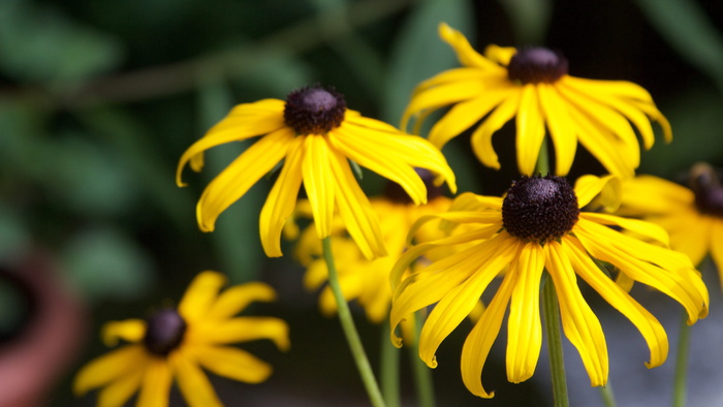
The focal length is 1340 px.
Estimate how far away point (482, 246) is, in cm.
30.5
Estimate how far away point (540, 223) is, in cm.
29.9
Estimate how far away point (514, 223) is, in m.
0.301
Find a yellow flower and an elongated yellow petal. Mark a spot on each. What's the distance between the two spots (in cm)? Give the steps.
Yellow flower: at (524, 256), depth ≈ 29.7 cm
Elongated yellow petal: at (577, 315), depth ≈ 28.7 cm
Difference across the image ≈ 1.6 cm
Depth difference = 29.7 - 28.7 = 1.0 cm
Total distance = √(difference across the image² + depth difference²) = √(1.6² + 1.0²) = 1.9 cm
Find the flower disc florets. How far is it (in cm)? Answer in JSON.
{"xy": [539, 209], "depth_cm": 29.5}
